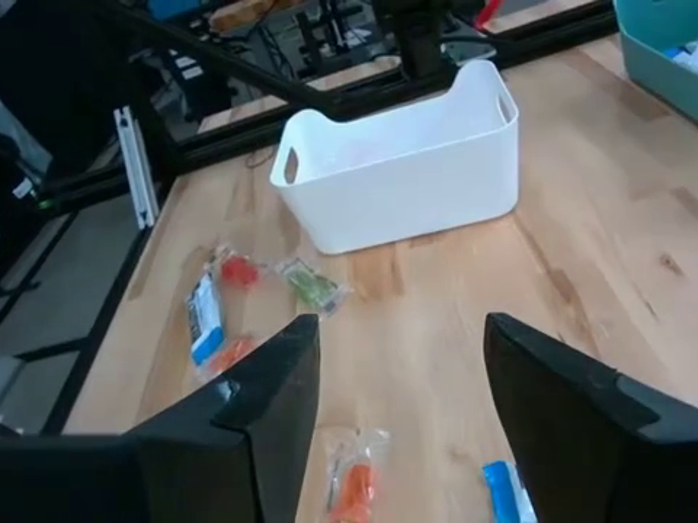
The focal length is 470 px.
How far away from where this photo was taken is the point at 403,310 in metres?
0.339

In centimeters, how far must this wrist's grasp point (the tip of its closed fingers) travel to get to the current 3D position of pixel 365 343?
22.2

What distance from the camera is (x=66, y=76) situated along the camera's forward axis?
324.6 cm

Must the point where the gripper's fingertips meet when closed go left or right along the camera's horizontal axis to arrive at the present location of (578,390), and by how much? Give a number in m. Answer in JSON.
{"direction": "right", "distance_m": 0.019}

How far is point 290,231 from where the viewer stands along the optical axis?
1.516 feet

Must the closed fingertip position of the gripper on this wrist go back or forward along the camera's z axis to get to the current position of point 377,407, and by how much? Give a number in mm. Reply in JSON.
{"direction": "forward", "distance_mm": 179}

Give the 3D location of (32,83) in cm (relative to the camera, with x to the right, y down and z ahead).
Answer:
(-195.9, -110.5, 298.7)

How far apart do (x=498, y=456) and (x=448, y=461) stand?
2.6 cm

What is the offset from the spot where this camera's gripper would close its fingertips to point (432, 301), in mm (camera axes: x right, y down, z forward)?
(44, 11, 226)

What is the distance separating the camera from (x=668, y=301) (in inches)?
10.74

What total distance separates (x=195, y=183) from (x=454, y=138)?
34.2 centimetres

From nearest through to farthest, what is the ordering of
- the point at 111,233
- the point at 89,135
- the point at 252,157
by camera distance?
1. the point at 252,157
2. the point at 111,233
3. the point at 89,135

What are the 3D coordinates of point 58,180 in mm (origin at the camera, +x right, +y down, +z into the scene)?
(-430, -120, 717)

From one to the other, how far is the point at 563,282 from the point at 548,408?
0.839 feet

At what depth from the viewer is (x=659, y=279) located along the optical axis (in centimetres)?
28.5

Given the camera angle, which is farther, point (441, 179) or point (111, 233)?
point (111, 233)

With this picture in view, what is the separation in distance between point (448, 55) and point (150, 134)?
0.385 metres

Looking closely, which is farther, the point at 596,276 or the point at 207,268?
the point at 207,268

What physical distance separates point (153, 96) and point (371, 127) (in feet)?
1.037

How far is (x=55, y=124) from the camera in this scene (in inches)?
122.91

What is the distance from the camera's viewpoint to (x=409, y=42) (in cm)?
55.0

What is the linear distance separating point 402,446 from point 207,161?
0.496 m

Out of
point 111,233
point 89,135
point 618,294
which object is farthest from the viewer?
point 89,135

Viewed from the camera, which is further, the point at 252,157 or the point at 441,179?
the point at 252,157

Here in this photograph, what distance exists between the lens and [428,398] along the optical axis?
0.280 metres

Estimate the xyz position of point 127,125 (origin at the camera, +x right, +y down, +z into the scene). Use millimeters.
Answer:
(-269, -165, 583)

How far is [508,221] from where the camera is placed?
0.370 meters
